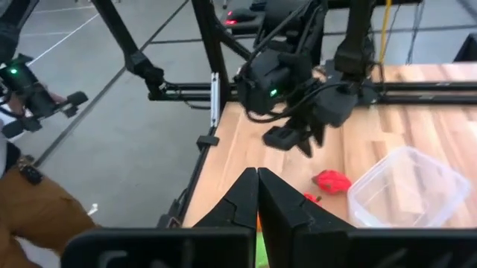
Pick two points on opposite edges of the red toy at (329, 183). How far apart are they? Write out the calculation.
Real span: about 4.7 cm
Edges: (324, 190), (340, 173)
Apparent span = sqrt((340 - 324)^2 + (190 - 173)^2) = 23 px
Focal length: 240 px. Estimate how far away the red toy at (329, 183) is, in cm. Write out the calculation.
Distance from the camera = focal length * real span / apparent span = 240 * 4.7 / 23 = 49.0 cm
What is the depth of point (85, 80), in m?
2.92
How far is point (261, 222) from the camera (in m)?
0.09
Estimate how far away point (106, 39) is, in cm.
371.6
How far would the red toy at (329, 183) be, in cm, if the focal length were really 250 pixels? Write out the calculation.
Distance from the camera = focal length * real span / apparent span = 250 * 4.7 / 23 = 51.1 cm
